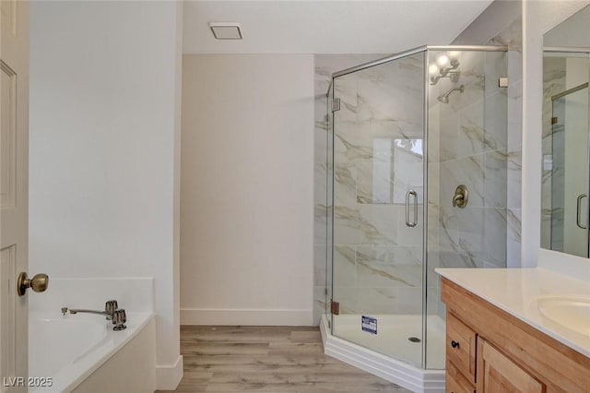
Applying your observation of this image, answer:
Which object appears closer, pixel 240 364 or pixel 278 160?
pixel 240 364

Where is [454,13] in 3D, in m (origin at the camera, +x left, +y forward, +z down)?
(-1.11, 2.28, -1.27)

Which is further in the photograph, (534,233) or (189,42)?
(189,42)

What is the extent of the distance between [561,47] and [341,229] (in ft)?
5.95

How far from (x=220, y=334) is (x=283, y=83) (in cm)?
222

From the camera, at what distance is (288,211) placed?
292 cm

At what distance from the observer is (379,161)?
270cm

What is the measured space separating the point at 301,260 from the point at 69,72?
2158 millimetres

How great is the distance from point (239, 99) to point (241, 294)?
1746 mm

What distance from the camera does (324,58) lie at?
2.91m

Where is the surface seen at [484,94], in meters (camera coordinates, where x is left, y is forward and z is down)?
(-1.24, 2.15, -0.67)

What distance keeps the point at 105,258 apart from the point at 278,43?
6.77 ft

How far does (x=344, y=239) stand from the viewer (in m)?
2.79

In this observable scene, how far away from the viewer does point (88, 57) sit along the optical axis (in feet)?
6.51

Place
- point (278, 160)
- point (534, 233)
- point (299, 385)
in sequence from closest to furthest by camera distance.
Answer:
point (534, 233) < point (299, 385) < point (278, 160)

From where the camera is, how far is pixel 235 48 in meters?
2.80

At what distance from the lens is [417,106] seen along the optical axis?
2.48 m

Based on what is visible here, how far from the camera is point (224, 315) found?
2.92 m

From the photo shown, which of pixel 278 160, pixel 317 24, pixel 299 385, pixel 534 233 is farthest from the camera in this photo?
pixel 278 160

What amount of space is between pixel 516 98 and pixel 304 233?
181 cm

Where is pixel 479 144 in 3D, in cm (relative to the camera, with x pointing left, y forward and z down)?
(-123, 218, -35)

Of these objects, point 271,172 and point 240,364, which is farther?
point 271,172

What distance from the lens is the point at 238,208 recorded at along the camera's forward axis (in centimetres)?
292
